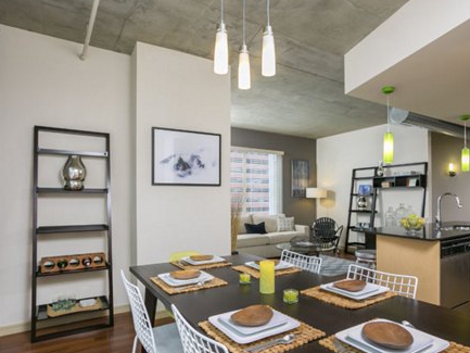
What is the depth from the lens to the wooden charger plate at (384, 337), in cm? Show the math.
Opposite edges: (362, 327), (413, 341)
Real size across the view ~ 17.2 cm
Size in pixels = sqrt((413 - 362)**2 + (341 - 327)**2) = 53 px
Focal length ~ 320 px
Distance = focal length * real size / size in pixels = 320 * 17.2 / 53 = 103.8 cm
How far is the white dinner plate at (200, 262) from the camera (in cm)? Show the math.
Opposite edges: (181, 260), (225, 259)
Real size across the view ~ 32.5 cm
Size in pixels = sqrt((225 - 181)**2 + (260 - 259)**2) = 44 px
Distance = focal length * real size / size in pixels = 320 * 32.5 / 44 = 236.4 cm
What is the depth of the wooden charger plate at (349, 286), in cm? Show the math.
Opposite edges: (333, 285), (366, 285)
Real size across the view ~ 16.6 cm
Size in pixels = 366 - 333 = 33 px
Distance = focal length * real size / size in pixels = 320 * 16.6 / 33 = 161.0 cm
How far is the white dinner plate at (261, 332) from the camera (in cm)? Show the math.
Opposite edges: (210, 324), (300, 322)
Real size across the view ~ 32.8 cm
Size in pixels = sqrt((300 - 210)**2 + (324 - 322)**2) = 90 px
Distance = focal length * real size / size in pixels = 320 * 32.8 / 90 = 116.6 cm
